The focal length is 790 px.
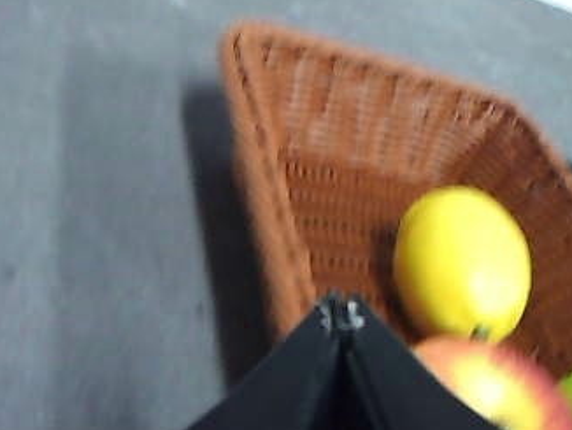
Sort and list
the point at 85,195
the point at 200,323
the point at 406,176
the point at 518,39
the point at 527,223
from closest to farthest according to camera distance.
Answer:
the point at 200,323 < the point at 85,195 < the point at 527,223 < the point at 406,176 < the point at 518,39

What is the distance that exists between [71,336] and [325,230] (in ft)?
0.438

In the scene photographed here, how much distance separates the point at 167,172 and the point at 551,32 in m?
0.552

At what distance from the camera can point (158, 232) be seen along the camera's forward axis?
0.348m

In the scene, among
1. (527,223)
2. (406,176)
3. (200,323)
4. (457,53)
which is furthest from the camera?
(457,53)

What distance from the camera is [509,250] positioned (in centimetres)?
33.1

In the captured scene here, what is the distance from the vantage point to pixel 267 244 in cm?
27.6

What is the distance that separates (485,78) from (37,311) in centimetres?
44.5

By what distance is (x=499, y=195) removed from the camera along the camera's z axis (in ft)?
1.417

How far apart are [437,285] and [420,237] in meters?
0.025

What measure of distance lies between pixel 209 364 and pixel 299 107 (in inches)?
6.20

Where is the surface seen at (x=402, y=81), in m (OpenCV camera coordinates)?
(0.064, -0.073, 0.427)

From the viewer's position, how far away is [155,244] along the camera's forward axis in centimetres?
34.2

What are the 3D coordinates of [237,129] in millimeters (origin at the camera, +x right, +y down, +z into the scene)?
(-19, -35, 321)

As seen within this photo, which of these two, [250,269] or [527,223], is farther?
[527,223]

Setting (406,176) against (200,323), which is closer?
(200,323)

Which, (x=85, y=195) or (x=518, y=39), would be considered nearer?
(x=85, y=195)

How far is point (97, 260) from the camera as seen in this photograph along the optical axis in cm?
32.3

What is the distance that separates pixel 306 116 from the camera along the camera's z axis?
1.363 feet

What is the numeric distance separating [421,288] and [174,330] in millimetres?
100

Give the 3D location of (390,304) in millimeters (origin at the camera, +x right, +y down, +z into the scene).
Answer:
(47, 40, 358)

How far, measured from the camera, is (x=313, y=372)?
104mm

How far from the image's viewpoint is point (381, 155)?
43.9 centimetres
